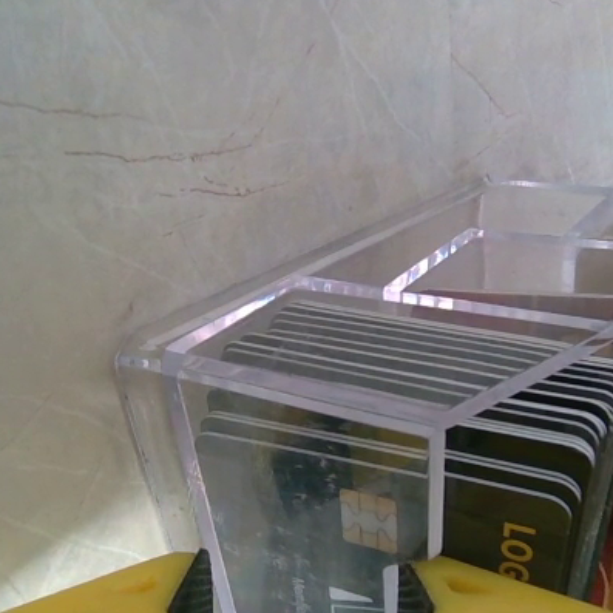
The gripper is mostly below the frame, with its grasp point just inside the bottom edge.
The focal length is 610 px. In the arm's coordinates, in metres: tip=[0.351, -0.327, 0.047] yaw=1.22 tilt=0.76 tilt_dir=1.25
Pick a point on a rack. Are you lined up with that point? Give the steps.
Rack: pixel (274, 392)
Spot straight below the gripper: (290, 576)
Error right in the picture ~ -0.001 m
Error up in the picture ~ 0.033 m
Picture right, in the arm's axes = (cos(yaw), sin(yaw)) = (cos(1.22), sin(1.22)) = (0.344, 0.939)
Picture up, in the arm's axes = (-sin(yaw), cos(yaw)) = (-0.939, 0.344)
Move = error right * picture right + error up * picture up = -0.001 * (0.344, 0.939) + 0.033 * (-0.939, 0.344) = (-0.031, 0.010) m
Goal = tip + move = (0.351, -0.327) + (-0.031, 0.010) = (0.320, -0.317) m
Distance to move = sqrt((-0.031)**2 + 0.010**2) = 0.033 m
Lined up (within 0.02 m)? 0.033 >= 0.02, so no
